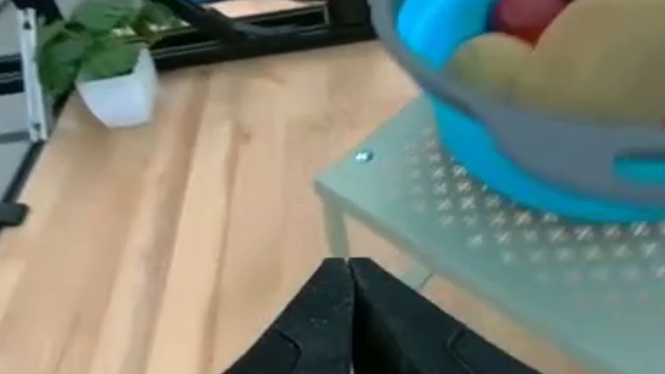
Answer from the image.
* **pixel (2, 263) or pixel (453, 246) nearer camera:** pixel (453, 246)
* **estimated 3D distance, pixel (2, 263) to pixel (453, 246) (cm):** 42.6
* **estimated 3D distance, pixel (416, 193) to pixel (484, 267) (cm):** 5.1
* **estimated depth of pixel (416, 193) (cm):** 27.7
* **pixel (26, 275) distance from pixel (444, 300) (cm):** 35.4
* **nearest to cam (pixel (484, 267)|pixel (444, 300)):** pixel (484, 267)
